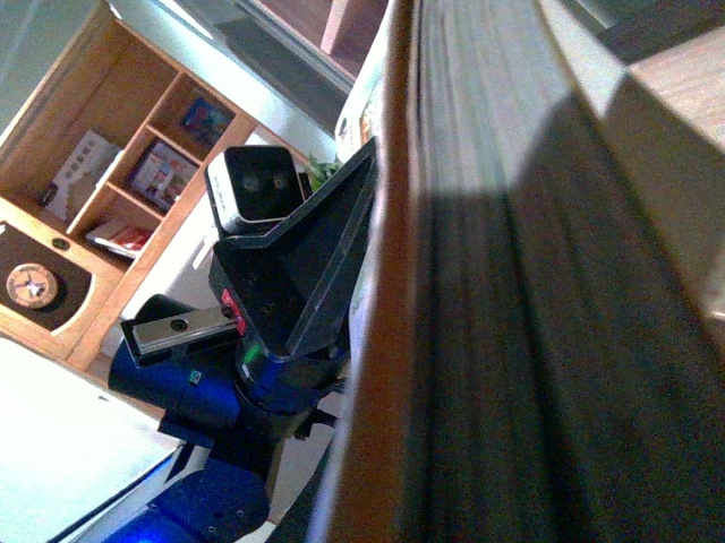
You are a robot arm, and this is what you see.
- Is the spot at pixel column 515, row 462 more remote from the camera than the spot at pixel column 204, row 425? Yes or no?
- No.
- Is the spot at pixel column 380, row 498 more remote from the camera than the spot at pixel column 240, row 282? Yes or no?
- No.
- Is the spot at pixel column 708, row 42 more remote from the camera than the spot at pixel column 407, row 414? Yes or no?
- Yes.
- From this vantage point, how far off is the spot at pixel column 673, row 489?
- About 59 mm.
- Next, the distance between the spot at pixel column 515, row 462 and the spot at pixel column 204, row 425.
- About 209 mm.
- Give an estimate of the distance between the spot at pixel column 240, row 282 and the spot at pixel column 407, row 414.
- About 123 mm.
